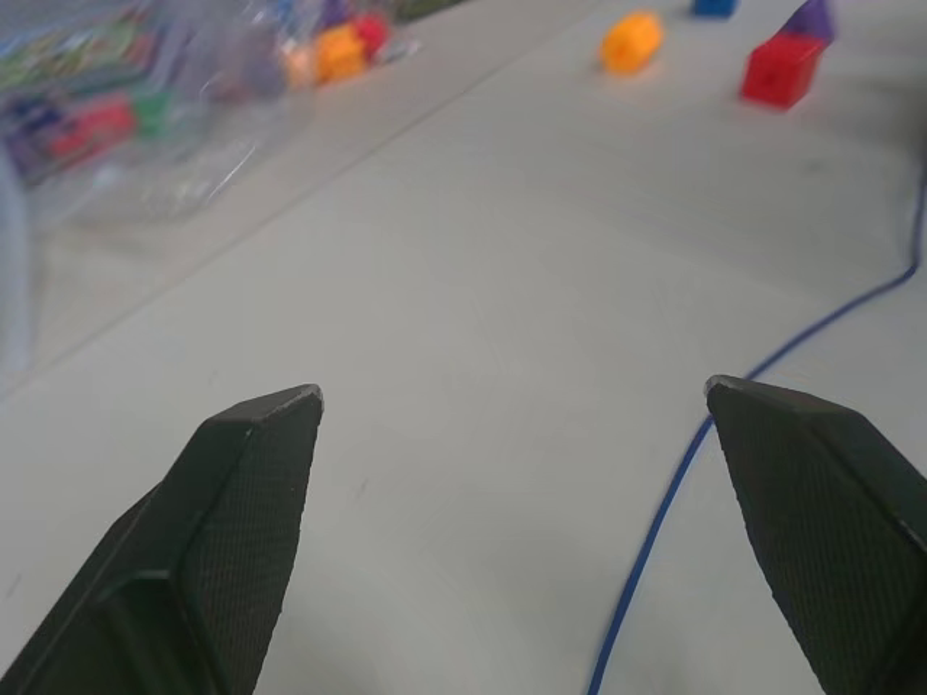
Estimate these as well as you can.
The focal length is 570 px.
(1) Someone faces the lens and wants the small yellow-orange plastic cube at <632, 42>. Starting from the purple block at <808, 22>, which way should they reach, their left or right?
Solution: right
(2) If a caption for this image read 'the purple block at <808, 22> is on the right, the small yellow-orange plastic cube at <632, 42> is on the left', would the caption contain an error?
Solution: no
